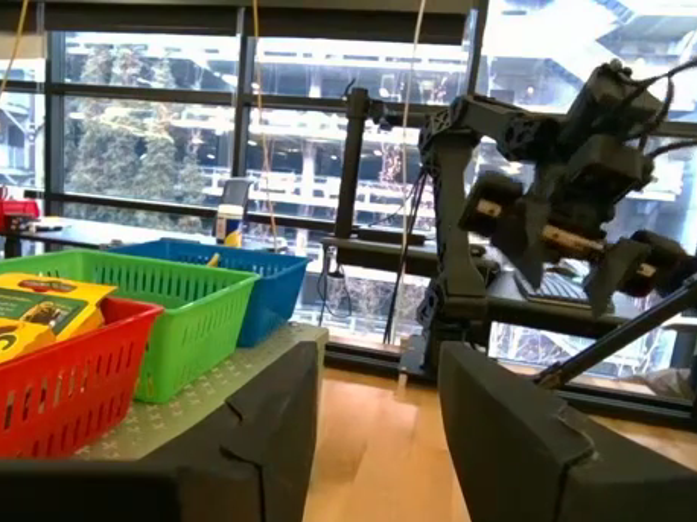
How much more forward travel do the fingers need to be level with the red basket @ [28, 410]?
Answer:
4.9 centimeters.
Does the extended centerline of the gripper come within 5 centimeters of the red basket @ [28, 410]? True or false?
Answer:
False.
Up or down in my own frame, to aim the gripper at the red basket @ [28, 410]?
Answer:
Down.
